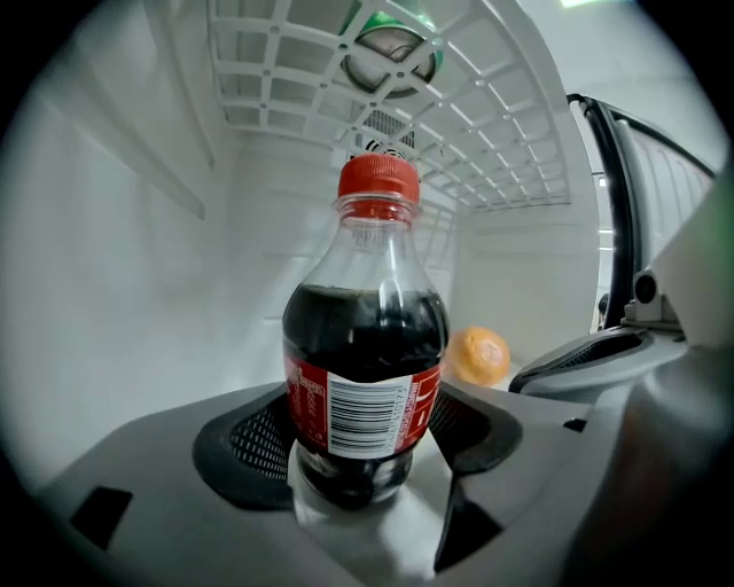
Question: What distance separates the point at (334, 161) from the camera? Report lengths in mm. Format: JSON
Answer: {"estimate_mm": 149}

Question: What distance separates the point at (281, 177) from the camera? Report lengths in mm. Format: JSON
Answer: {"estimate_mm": 129}

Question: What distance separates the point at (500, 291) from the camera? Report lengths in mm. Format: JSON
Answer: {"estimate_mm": 225}

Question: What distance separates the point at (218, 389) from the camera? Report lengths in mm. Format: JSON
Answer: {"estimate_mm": 123}

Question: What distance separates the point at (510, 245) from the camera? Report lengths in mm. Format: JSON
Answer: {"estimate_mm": 206}

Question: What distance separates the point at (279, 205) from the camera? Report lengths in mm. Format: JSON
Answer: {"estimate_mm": 134}

